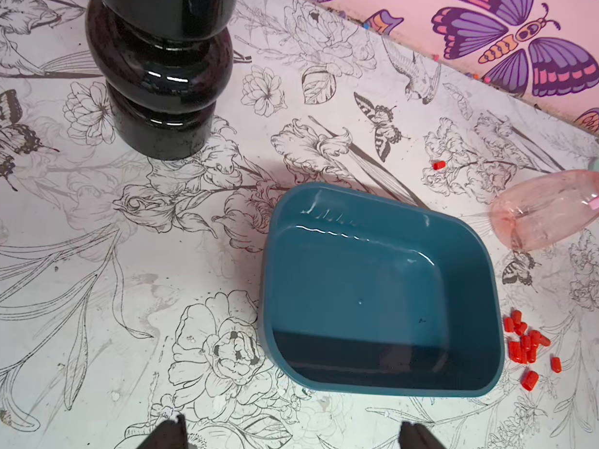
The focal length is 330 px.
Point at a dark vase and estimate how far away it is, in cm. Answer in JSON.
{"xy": [160, 45], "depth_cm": 21.5}
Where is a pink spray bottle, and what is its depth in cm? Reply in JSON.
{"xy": [524, 218], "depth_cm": 42.9}
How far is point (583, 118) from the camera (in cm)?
63.5
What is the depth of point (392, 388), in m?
0.26
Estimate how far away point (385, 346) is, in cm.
34.4
